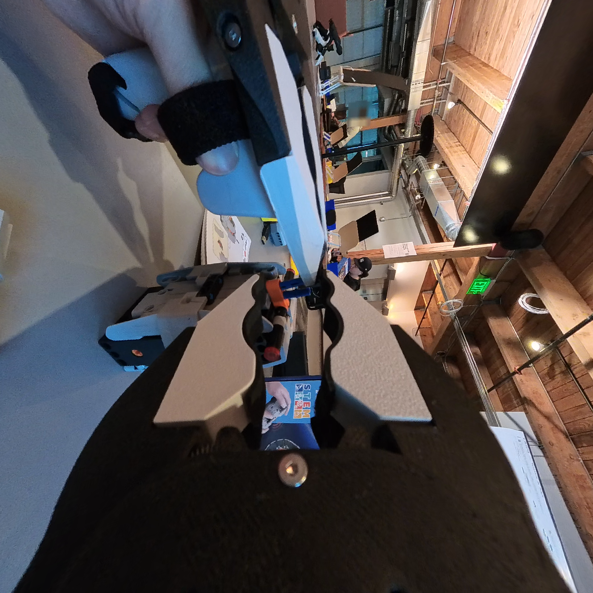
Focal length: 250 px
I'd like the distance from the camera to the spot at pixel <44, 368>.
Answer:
~4.8 inches
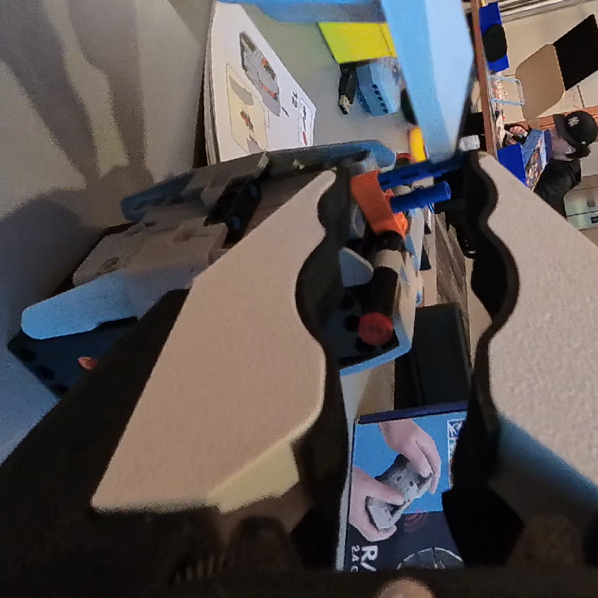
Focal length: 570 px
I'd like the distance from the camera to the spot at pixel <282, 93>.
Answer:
~14.4 inches
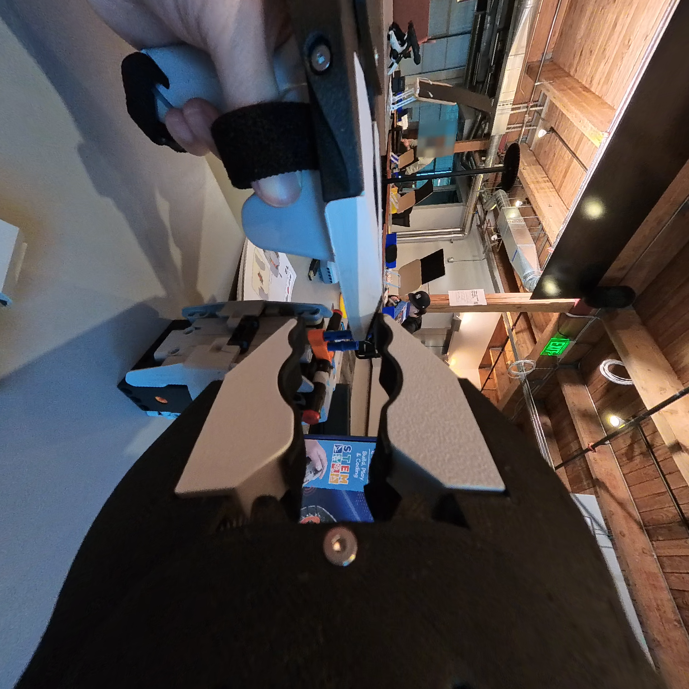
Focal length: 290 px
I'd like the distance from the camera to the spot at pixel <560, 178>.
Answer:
~176.4 inches
